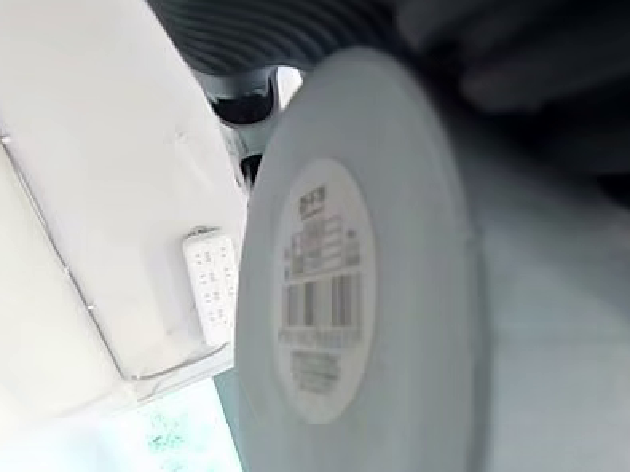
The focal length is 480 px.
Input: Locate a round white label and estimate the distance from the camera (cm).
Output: 324,292, 8.1 centimetres
